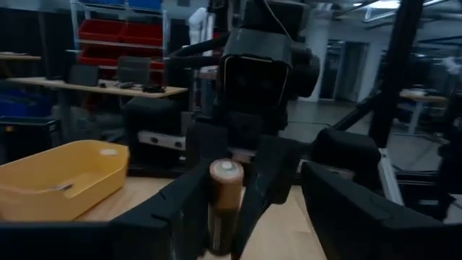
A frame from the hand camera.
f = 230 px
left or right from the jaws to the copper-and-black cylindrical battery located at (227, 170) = left
